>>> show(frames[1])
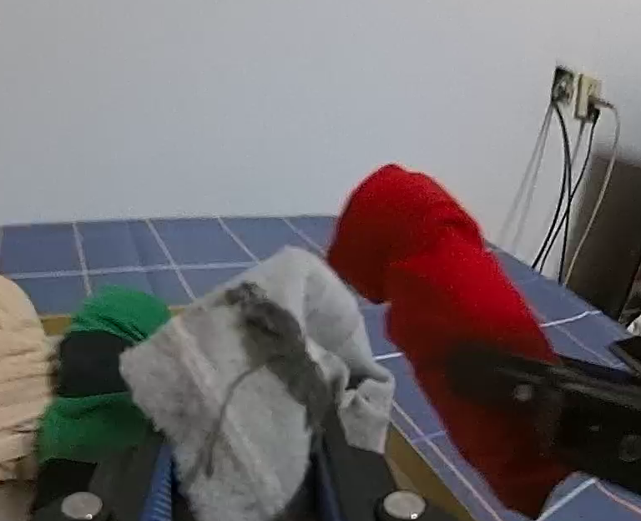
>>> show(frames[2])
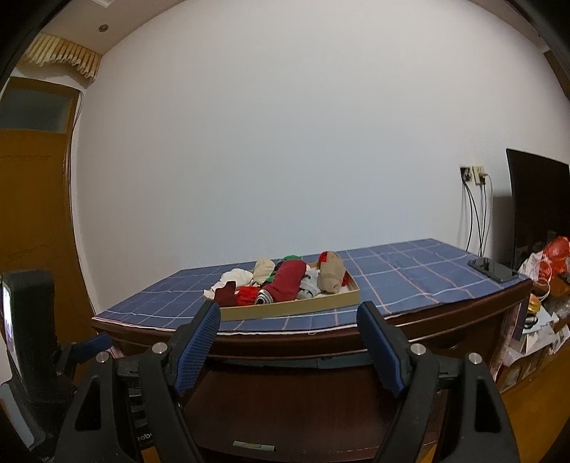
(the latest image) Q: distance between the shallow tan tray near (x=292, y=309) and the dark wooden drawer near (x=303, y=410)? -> 7.7 in.
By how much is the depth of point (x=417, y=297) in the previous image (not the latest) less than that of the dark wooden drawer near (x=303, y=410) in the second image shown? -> 6.2 in.
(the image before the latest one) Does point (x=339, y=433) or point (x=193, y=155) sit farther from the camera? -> Point (x=193, y=155).
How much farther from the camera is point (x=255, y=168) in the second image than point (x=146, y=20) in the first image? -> 13.8 in.
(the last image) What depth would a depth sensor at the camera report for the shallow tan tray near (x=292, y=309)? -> 15.5 in.
